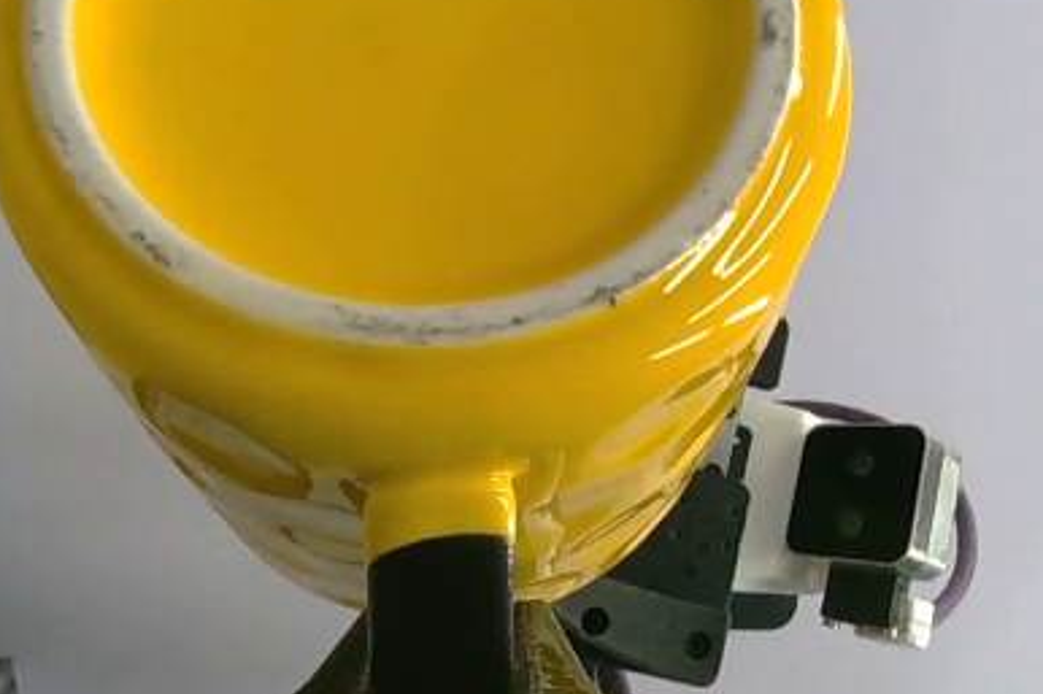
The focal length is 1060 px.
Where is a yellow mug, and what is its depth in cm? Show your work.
Position in the image: (414, 112)
Edge pixels: (1, 205), (825, 205)
Span in pixels = 825 − 1 = 824 px
Real span ≈ 7.4 cm
Depth = focal length × real span ÷ span in pixels = 1060 × 7.4 ÷ 824 = 9.5 cm
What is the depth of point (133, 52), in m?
0.094
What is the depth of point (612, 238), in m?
0.092
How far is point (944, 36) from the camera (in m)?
0.612
